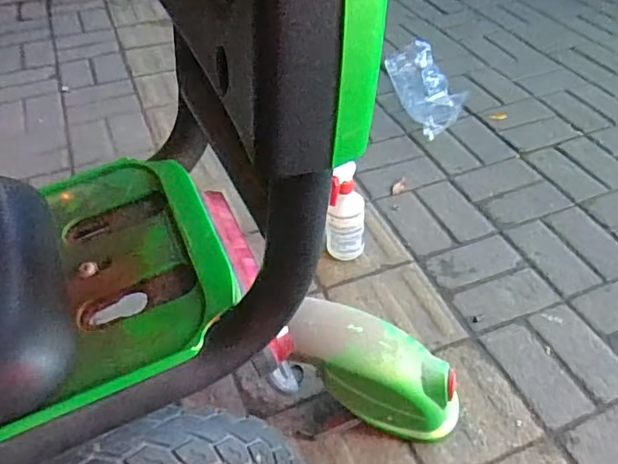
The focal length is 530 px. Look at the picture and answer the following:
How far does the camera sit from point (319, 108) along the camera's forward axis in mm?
146

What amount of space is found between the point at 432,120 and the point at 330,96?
127.5 cm

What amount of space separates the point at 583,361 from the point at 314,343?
0.493m

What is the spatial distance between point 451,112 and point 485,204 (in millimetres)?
312

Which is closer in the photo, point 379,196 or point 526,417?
point 526,417

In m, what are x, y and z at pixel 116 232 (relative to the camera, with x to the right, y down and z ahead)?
(-0.099, 0.000, 0.278)

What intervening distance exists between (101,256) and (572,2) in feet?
7.145

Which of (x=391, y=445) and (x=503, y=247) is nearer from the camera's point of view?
(x=391, y=445)

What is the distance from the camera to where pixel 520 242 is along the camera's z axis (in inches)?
41.91

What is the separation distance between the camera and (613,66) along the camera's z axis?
5.267 ft

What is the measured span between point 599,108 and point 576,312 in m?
0.733

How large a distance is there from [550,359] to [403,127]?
0.723m

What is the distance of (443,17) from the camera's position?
1899mm

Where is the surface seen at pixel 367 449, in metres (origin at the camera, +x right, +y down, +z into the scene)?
(0.086, 0.320, 0.762)

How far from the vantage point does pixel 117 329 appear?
0.233 meters

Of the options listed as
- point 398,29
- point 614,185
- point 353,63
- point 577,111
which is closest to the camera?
point 353,63

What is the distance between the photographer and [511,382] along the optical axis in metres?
0.835

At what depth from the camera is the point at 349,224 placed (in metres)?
0.966

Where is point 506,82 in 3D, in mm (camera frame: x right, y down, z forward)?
(575, -434, 1542)

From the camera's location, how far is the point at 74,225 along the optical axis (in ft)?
0.932

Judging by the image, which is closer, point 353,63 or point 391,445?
point 353,63

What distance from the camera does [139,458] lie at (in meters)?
0.366

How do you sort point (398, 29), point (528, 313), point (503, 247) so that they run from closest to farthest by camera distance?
point (528, 313) < point (503, 247) < point (398, 29)
